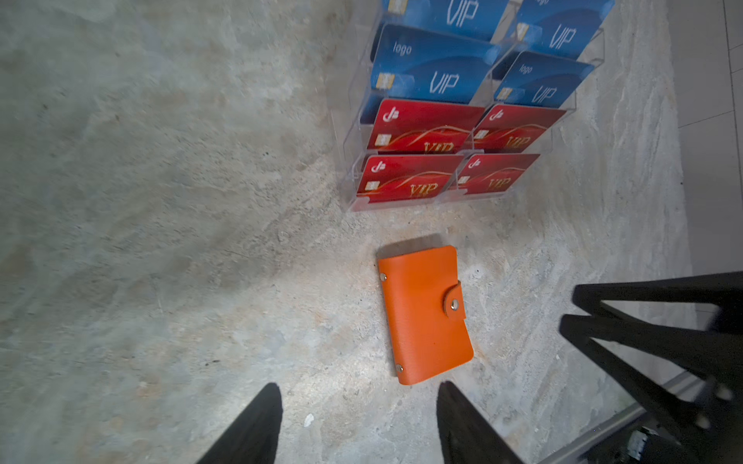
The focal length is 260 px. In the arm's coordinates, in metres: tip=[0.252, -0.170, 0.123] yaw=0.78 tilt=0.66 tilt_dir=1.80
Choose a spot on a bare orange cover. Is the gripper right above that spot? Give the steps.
Bare orange cover: pixel (422, 285)
Where the gripper would land: (298, 329)
Error right in the image ≈ 0.104 m
Error up in the image ≈ 0.029 m
Image right, in the arm's axes = (cos(yaw), sin(yaw)) = (cos(0.78), sin(0.78)) = (0.711, 0.703)
Image up, in the arm's axes = (-sin(yaw), cos(yaw)) = (-0.703, 0.711)
Move = error right × image right + error up × image up = 0.104 × (0.711, 0.703) + 0.029 × (-0.703, 0.711) = (0.054, 0.094) m
Goal = tip + move = (0.252, -0.170) + (0.054, 0.094) = (0.306, -0.076) m
Distance to move = √(0.054² + 0.094²) = 0.108 m
Lined up (within 0.02 m)? 0.108 ≥ 0.02, so no
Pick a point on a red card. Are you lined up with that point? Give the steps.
Red card: pixel (414, 126)
Where the gripper would land: (298, 329)
Error right in the image ≈ 0.066 m
Error up in the image ≈ 0.137 m
Image right, in the arm's axes = (cos(yaw), sin(yaw)) = (cos(0.78), sin(0.78)) = (0.711, 0.703)
Image up, in the arm's axes = (-sin(yaw), cos(yaw)) = (-0.703, 0.711)
Move = error right × image right + error up × image up = 0.066 × (0.711, 0.703) + 0.137 × (-0.703, 0.711) = (-0.049, 0.144) m
Goal = tip + move = (0.252, -0.170) + (-0.049, 0.144) = (0.203, -0.026) m
Distance to move = √((-0.049)² + 0.144²) = 0.152 m
Lined up (within 0.02 m)? 0.152 ≥ 0.02, so no
